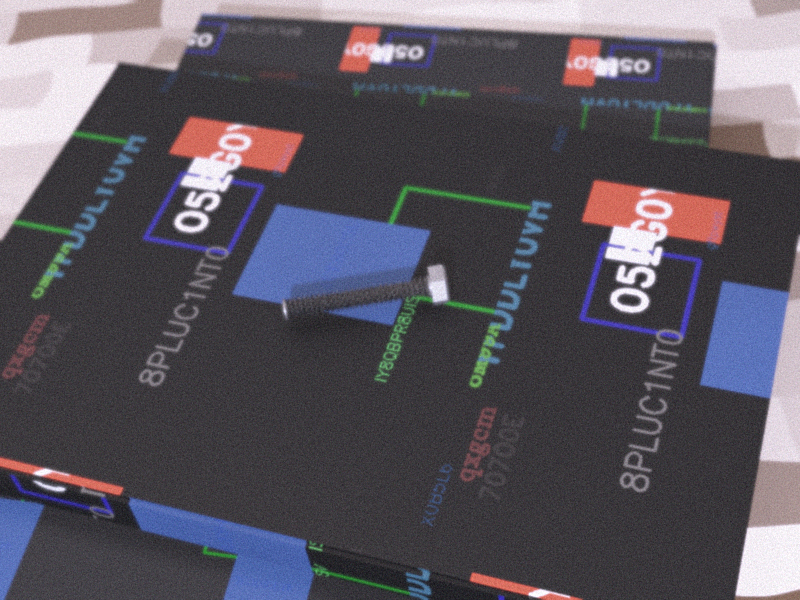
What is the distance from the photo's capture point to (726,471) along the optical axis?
0.25 metres

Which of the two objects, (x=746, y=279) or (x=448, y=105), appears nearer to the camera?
(x=746, y=279)

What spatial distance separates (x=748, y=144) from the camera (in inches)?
13.38

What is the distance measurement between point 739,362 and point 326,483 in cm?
8.8

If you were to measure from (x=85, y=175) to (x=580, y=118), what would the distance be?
0.412 feet

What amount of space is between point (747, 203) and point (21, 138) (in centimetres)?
20.1

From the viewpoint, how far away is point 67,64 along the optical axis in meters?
0.39

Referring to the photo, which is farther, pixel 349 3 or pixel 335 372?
pixel 349 3

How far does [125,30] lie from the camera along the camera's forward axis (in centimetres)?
39.6

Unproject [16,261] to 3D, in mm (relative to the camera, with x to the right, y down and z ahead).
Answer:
(-90, -9, 308)

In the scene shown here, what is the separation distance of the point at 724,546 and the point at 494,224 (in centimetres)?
9.3

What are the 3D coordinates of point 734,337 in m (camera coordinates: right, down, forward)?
(0.070, 0.008, 0.273)

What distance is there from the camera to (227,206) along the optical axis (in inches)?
12.29

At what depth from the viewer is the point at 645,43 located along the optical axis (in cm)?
35.2

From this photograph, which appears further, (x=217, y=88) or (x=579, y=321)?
(x=217, y=88)

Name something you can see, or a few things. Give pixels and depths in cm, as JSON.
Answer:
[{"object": "bolt", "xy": [372, 295], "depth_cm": 28.4}]

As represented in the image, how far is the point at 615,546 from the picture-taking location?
0.806ft

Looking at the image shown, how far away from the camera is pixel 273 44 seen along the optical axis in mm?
367
